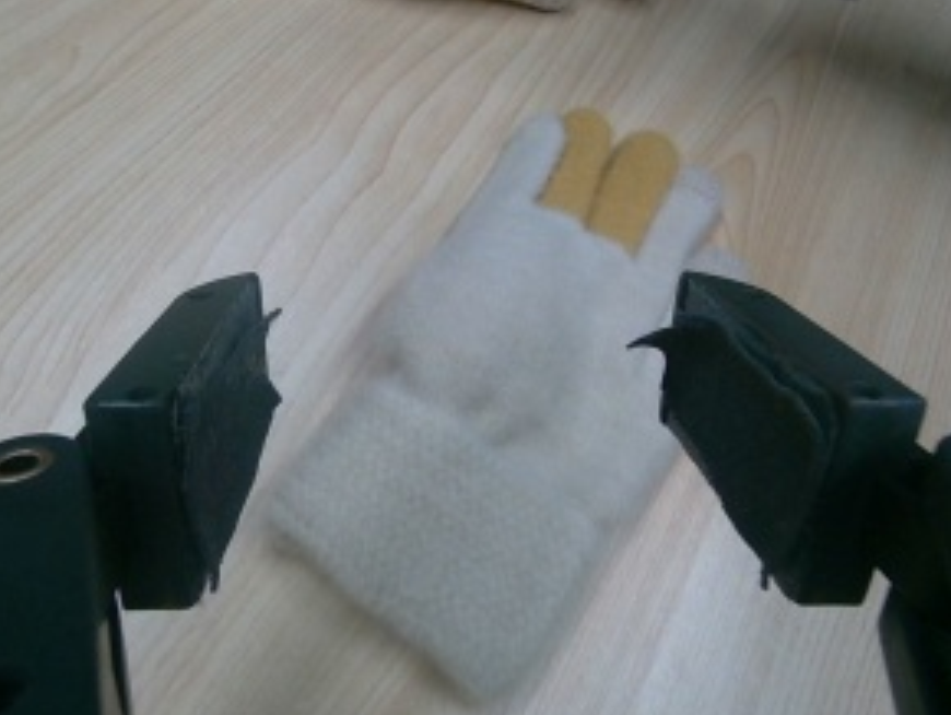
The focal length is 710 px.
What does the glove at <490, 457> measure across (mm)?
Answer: 92
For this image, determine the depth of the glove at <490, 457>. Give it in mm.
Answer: 184
